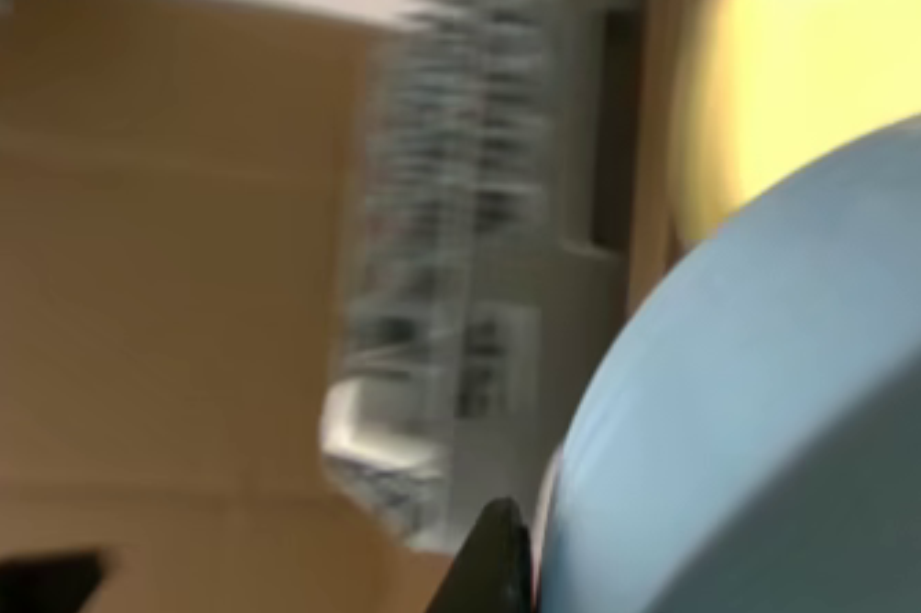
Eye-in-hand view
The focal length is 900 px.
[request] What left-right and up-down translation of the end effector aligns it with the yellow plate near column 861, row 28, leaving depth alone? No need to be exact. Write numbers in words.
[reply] Right: twelve centimetres, up: one centimetre
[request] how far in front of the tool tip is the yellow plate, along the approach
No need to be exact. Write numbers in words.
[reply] Twenty-five centimetres
